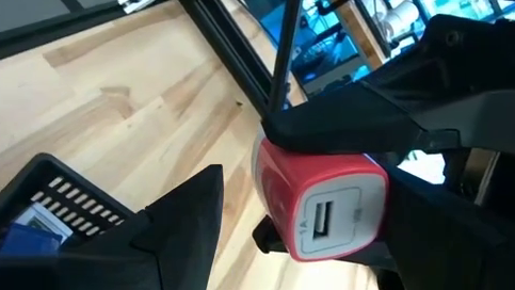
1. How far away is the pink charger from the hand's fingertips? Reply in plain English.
My estimate: 2.3 cm.
